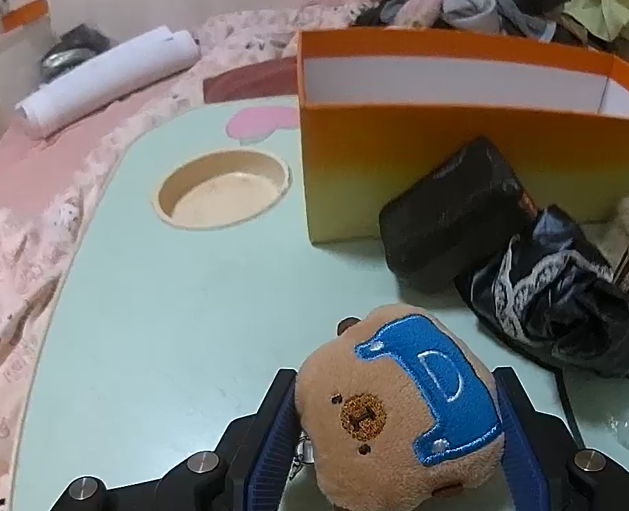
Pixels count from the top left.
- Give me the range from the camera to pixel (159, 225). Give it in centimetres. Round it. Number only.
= 22
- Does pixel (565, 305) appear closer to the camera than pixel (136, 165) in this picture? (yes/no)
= Yes
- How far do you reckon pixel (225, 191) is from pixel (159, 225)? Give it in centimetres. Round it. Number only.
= 5
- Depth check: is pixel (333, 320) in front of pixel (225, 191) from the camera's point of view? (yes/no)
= Yes
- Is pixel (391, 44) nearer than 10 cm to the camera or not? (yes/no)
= No
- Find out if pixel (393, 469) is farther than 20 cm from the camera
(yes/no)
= No
